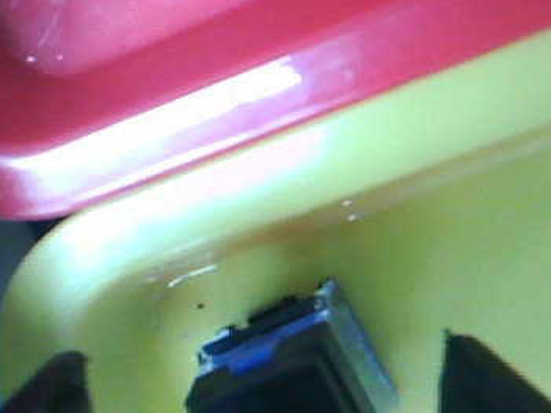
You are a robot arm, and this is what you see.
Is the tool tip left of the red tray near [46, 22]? no
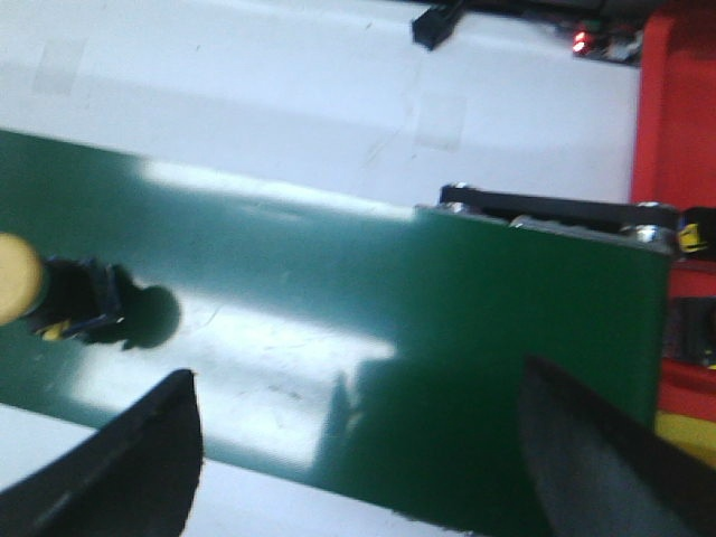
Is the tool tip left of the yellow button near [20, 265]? no
